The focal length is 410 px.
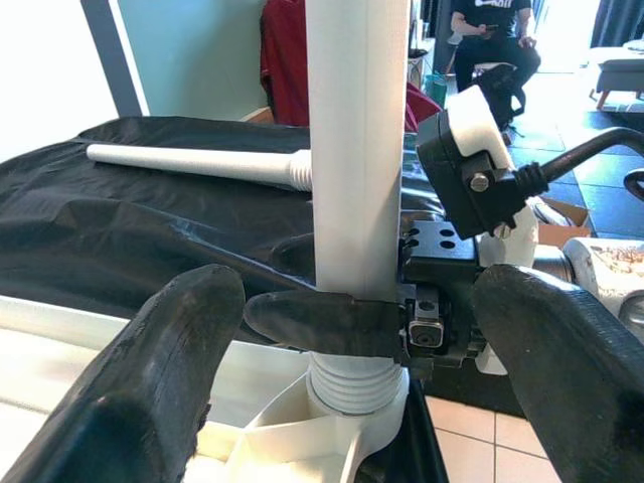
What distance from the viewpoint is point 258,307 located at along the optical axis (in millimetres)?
197

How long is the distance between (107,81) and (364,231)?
928mm

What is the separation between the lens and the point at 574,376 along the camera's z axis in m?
0.068

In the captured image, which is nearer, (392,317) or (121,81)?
(392,317)

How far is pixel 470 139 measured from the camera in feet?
0.503

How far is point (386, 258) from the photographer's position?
0.184m

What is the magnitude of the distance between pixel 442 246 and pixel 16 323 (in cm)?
29.8

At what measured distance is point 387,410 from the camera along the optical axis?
22.0cm

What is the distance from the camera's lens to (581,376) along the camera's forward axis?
0.066 m

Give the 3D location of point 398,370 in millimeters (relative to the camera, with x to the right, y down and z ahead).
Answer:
(40, 69, 218)

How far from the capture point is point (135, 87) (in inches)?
36.76

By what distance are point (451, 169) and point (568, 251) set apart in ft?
0.268

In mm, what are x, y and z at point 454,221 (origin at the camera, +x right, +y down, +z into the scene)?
(54, -8, 170)

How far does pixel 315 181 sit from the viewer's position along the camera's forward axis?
18.1 cm

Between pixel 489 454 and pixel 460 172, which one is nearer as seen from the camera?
pixel 460 172

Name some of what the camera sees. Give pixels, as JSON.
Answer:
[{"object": "person", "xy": [493, 41]}]

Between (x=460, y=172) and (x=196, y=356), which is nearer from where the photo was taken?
(x=196, y=356)

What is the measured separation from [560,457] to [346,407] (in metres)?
0.151
